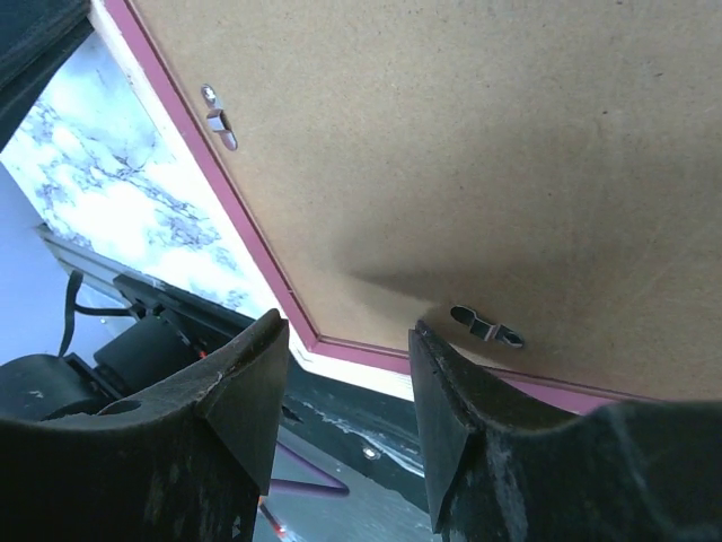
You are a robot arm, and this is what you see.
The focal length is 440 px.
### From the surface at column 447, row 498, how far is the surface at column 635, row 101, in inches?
3.2

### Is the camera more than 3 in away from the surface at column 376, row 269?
Yes

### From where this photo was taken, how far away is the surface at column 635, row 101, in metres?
0.079

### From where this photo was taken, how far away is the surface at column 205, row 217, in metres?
0.230

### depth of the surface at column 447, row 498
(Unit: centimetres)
8.5

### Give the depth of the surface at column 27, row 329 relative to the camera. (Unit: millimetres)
528

